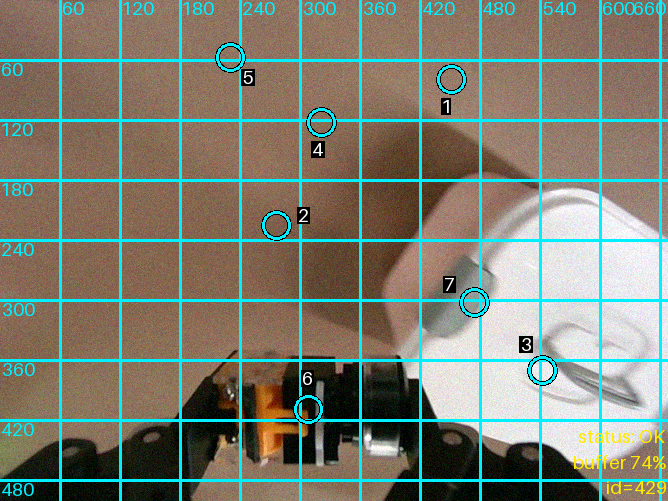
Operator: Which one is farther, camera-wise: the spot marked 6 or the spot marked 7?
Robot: The spot marked 7.
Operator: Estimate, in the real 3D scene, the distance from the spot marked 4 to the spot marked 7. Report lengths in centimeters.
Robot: Around 21.4 cm.
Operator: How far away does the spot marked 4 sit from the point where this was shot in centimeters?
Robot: Around 38.2 cm.
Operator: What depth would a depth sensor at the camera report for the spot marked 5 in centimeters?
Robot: Around 34.6 cm.
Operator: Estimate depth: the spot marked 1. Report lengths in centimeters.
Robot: Around 38.2 cm.
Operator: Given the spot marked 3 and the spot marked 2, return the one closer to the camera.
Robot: The spot marked 3.
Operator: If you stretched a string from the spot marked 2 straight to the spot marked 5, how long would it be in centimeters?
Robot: Around 16.2 cm.
